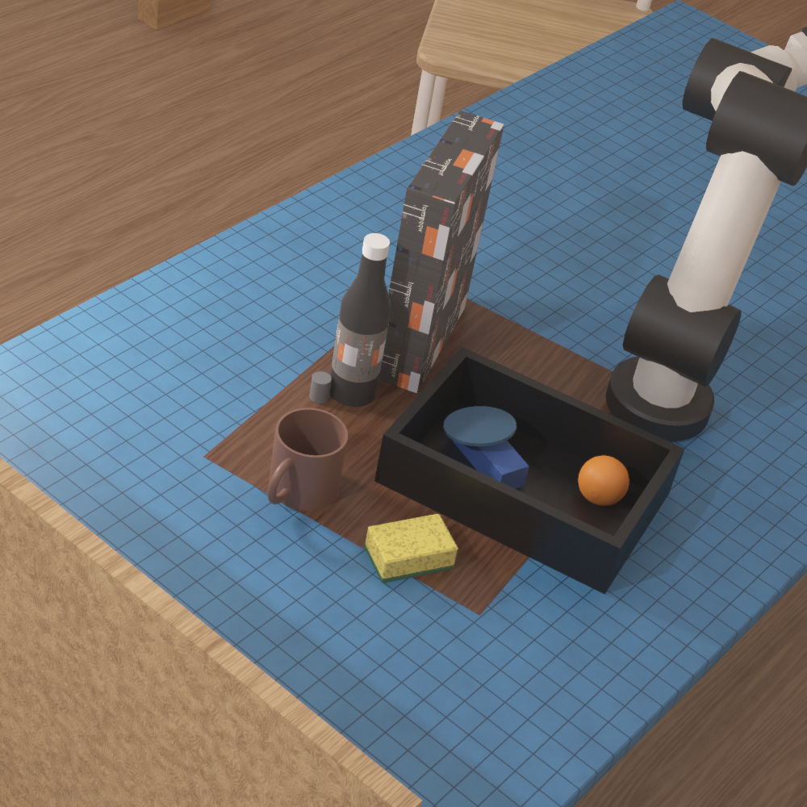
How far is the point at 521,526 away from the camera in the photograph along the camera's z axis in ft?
6.111

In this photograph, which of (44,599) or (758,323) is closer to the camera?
(44,599)

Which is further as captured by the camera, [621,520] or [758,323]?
[758,323]

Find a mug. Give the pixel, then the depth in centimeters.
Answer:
[306, 472], 184.7 centimeters

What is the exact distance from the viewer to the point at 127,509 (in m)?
1.849

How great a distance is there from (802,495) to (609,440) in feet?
0.848

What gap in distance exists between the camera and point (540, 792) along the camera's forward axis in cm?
164.1

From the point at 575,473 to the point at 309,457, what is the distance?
0.354 meters

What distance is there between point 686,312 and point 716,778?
86.3cm

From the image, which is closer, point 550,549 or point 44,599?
point 44,599

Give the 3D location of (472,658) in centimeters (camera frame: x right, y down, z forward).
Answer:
(7.4, 27.1, 175.9)

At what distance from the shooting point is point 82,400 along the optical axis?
6.468 feet

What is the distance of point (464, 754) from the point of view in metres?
1.664

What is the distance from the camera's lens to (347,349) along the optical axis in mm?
1978

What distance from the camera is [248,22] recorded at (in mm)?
4014

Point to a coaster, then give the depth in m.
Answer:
[479,426], 1.963 m

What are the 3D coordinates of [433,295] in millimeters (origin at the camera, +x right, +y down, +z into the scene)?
(36, -128, 1968)

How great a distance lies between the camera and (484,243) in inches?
91.90

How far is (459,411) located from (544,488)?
0.452 ft
